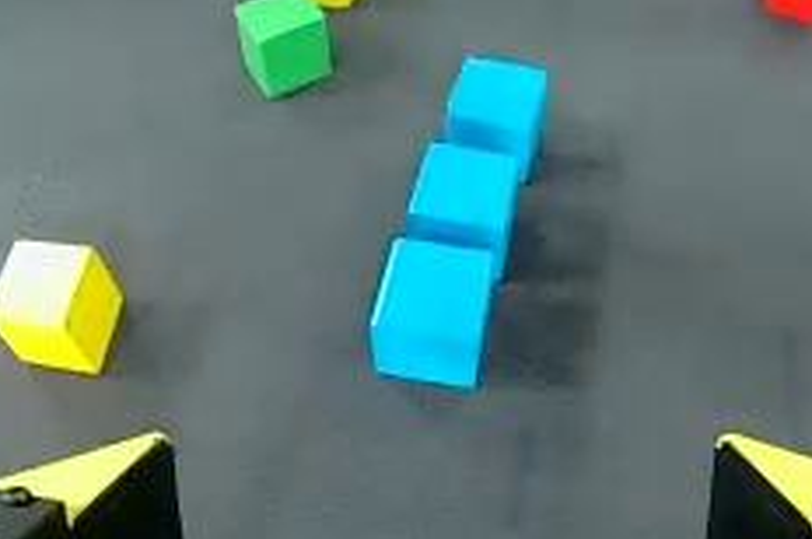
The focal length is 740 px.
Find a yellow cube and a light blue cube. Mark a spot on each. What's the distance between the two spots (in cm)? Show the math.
Yellow cube: pixel (54, 302), depth ~ 19.1 cm
Light blue cube: pixel (435, 292), depth ~ 20.1 cm
Difference in the image plane ~ 11.3 cm
Depth difference = 20.1 - 19.1 = 1.0 cm
Distance = sqrt(difference in the image plane**2 + depth difference**2) = sqrt(11.3**2 + 1.0**2) = 11.3 cm
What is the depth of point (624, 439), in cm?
20.3
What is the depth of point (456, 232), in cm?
22.2
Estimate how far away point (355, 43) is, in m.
0.321
